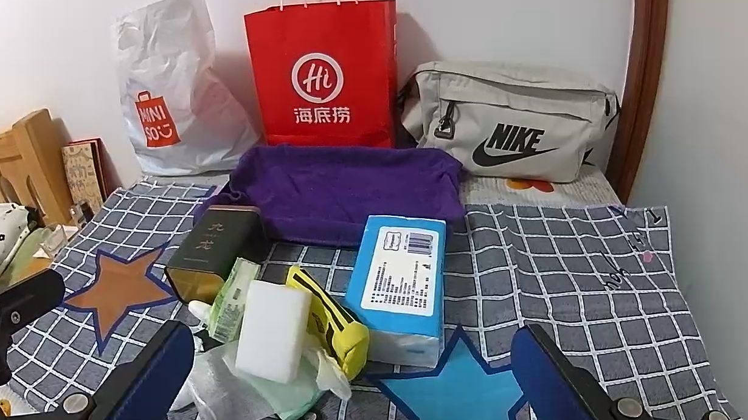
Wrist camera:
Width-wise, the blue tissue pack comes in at 0.088m.
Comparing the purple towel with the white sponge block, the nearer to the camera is the white sponge block.
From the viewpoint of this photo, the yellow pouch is 0.291m away.
